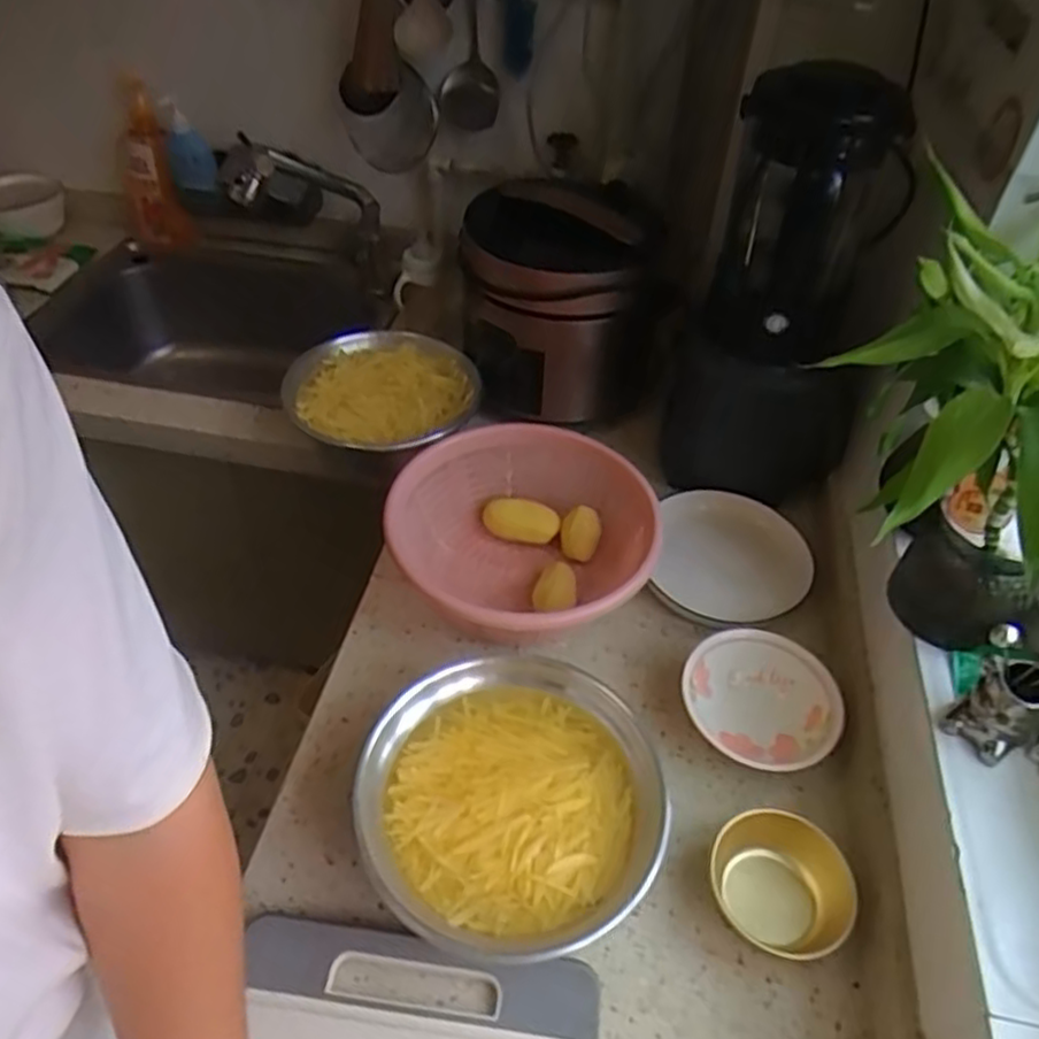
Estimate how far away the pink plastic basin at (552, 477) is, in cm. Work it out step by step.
Endpoints: (383, 530), (661, 530)
Actual span ≈ 30.8 cm
Apparent span = 661 − 383 = 278 px
Focal length ≈ 770 px
Depth = focal length × actual span ÷ apparent span = 770 × 30.8 ÷ 278 = 85.3 cm
